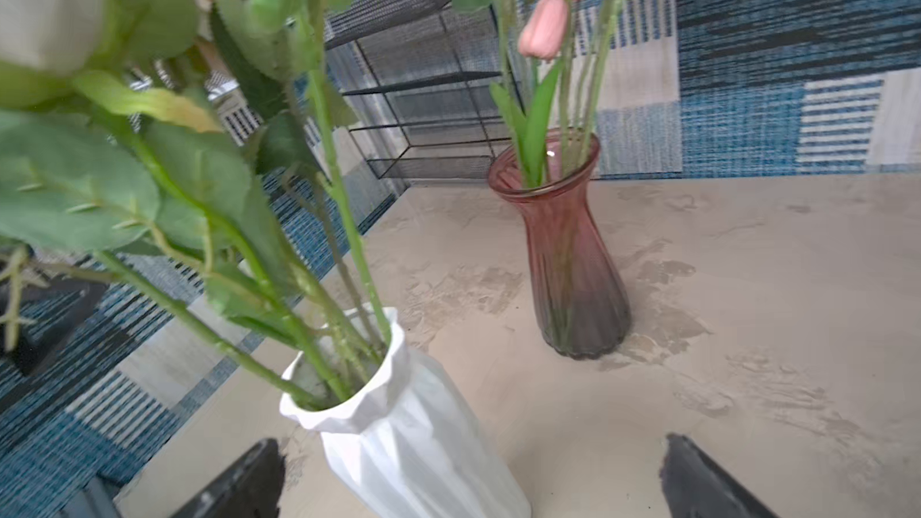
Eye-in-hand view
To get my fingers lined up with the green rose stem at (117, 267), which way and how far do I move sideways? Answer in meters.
It's 0.133 m to the left.
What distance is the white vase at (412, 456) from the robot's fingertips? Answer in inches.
5.0 in.
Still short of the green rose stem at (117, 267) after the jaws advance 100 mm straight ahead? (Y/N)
N.
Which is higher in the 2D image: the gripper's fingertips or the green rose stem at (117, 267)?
In the 2D image, the green rose stem at (117, 267) appears higher than the gripper's fingertips.
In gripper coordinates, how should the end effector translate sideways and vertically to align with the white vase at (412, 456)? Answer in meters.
It's 0.030 m to the left and 0.097 m down in the gripper's frame.
